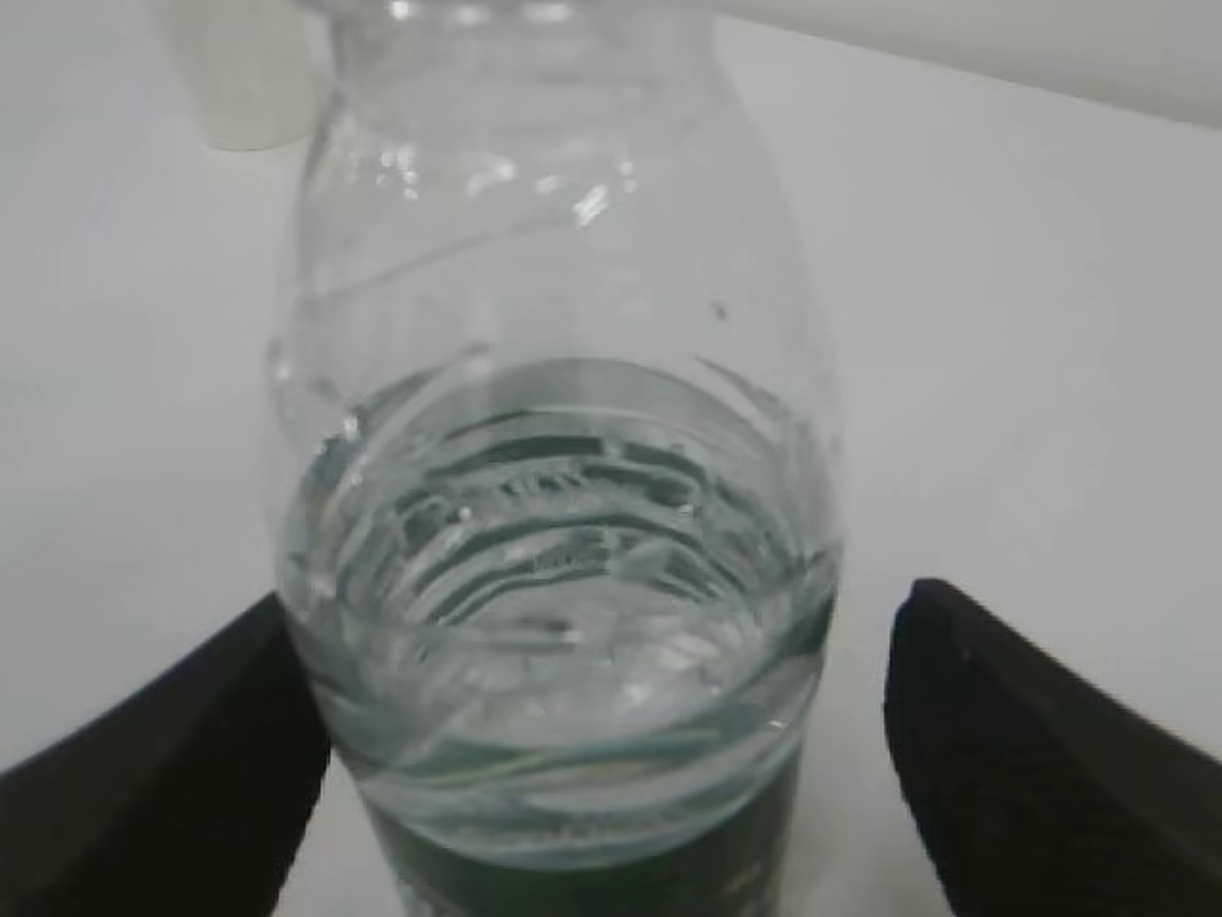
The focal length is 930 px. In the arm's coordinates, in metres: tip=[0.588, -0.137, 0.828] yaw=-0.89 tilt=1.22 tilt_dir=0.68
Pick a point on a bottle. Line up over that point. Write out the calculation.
Bottle: at (503, 262)
Spot straight below the gripper: (601, 856)
Offset right in the image: about -0.032 m
Offset up in the image: about 0.218 m
Image right, in the arm's axes = (cos(yaw), sin(yaw)) = (cos(-0.89), sin(-0.89)) = (0.629, -0.777)
Image up, in the arm's axes = (-sin(yaw), cos(yaw)) = (0.777, 0.629)
Move = offset right * image right + offset up * image up = -0.032 * (0.629, -0.777) + 0.218 * (0.777, 0.629) = (0.149, 0.162) m
Goal = tip + move = (0.588, -0.137) + (0.149, 0.162) = (0.737, 0.025) m
Distance to move = sqrt(0.149^2 + 0.162^2) = 0.220 m
Lined up to begin with (within 0.02 m)? 0.220 >= 0.02, so no
